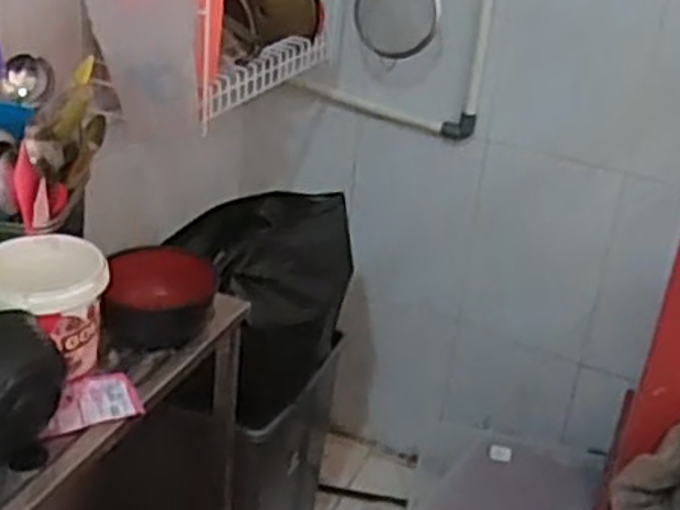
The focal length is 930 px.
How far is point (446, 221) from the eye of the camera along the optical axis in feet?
5.86

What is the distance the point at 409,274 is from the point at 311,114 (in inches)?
14.77

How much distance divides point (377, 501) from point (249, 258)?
0.79 metres

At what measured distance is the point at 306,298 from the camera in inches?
53.17

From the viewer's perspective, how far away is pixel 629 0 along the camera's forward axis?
1.47 m

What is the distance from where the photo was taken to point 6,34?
1.16 meters

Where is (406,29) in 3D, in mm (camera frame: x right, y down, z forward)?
(115, -389, 1590)

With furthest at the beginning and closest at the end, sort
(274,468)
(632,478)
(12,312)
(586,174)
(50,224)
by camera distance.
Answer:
(586,174) > (274,468) > (50,224) > (12,312) > (632,478)

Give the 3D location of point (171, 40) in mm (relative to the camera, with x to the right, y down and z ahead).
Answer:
(-207, -265, 1135)

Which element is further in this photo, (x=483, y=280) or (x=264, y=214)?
(x=483, y=280)

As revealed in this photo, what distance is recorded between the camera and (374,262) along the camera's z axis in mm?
1894

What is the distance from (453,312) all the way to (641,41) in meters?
0.64

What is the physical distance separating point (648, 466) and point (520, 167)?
3.195 ft

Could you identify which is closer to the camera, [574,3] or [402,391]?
[574,3]

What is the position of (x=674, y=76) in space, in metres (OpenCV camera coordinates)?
(0.539, -0.288, 1.489)

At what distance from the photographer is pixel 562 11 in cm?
151.0

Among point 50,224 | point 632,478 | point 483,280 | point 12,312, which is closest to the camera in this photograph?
point 632,478

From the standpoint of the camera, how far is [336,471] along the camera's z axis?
1.98 metres

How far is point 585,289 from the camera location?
1.70 metres

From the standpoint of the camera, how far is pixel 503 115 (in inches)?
64.19

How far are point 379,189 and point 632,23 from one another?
0.57 meters

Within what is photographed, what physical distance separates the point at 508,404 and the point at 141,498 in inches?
28.99

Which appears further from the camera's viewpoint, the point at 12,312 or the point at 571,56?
the point at 571,56
